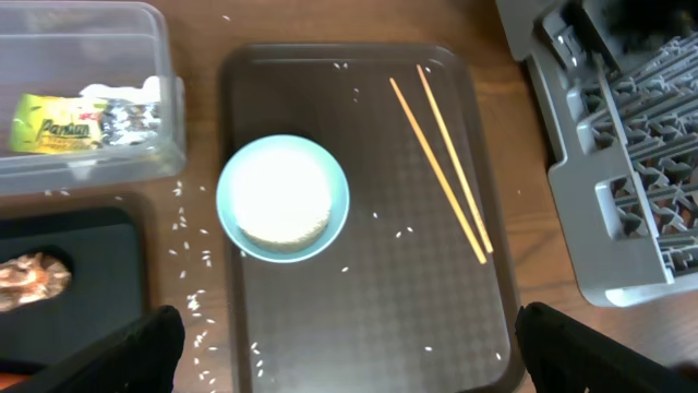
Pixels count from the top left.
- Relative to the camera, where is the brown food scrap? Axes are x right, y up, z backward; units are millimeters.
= (-267, -68, -296)
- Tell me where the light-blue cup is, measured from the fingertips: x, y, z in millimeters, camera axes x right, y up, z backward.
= (-46, 83, -248)
